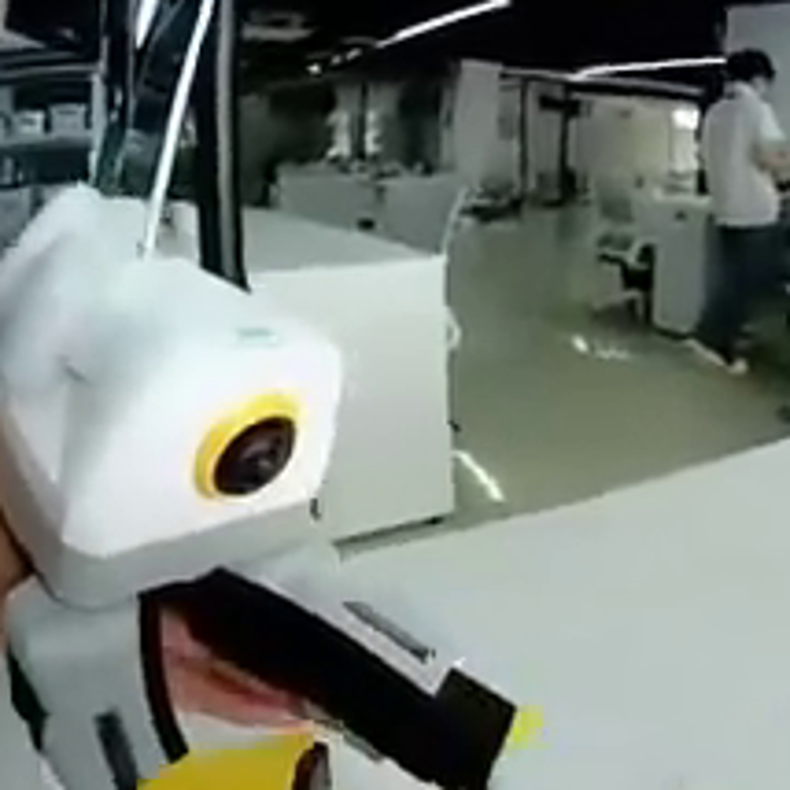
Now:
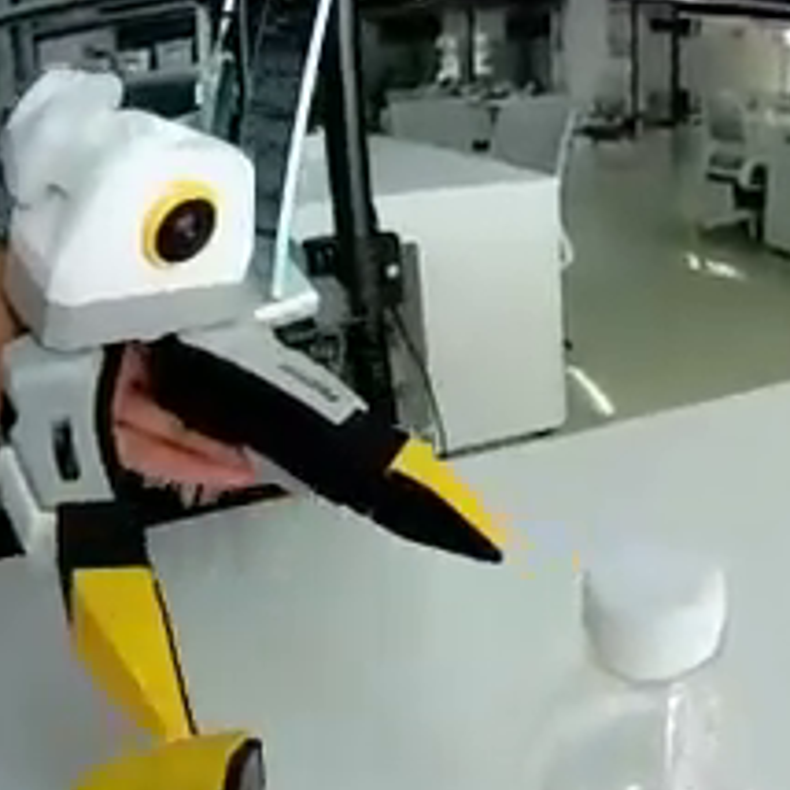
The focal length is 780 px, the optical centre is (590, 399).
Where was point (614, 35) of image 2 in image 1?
[504, 113]
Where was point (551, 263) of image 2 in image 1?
[438, 344]
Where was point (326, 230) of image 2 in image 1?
hidden
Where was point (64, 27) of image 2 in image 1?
out of view
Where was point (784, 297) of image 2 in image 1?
[673, 376]
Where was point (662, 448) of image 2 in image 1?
[568, 542]
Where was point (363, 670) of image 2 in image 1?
out of view
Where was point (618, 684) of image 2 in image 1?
out of view
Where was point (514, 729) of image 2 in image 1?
out of view
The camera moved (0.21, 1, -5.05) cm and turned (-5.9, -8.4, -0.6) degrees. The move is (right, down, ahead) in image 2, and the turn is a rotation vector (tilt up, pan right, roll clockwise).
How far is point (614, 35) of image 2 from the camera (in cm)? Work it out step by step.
Match in image 1: (504, 113)
Lens distortion: too large to triangulate
Estimated depth ~ 488.6 cm
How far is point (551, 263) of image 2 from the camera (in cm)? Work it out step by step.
Match in image 1: (438, 344)
Lens distortion: small
Without the rotation = (438, 344) rotated by (5.9, 8.4, 0.6) degrees = (554, 263)
Shift in x = 554 - 551 = 3 px, too small to triangulate
Estimated depth ~ 201.2 cm
